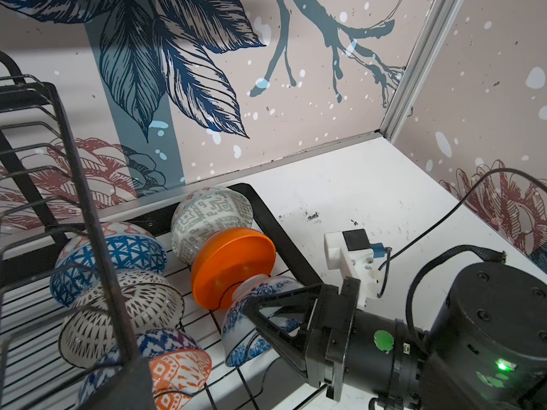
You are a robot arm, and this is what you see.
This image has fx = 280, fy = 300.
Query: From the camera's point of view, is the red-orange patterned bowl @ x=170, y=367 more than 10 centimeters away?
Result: yes
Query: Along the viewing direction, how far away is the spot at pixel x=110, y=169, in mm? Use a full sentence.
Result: Seen from the camera, the spot at pixel x=110, y=169 lies at a depth of 468 millimeters.
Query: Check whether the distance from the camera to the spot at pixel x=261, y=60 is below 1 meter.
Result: yes
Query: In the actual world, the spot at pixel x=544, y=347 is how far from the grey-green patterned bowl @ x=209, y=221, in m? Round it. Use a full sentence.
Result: The spot at pixel x=544, y=347 and the grey-green patterned bowl @ x=209, y=221 are 0.38 meters apart.
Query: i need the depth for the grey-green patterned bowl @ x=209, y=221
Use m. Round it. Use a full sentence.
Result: The distance between the lens and the grey-green patterned bowl @ x=209, y=221 is 0.43 meters.
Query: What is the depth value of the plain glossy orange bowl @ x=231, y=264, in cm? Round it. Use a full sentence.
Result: In this image, the depth of the plain glossy orange bowl @ x=231, y=264 is roughly 36 centimeters.
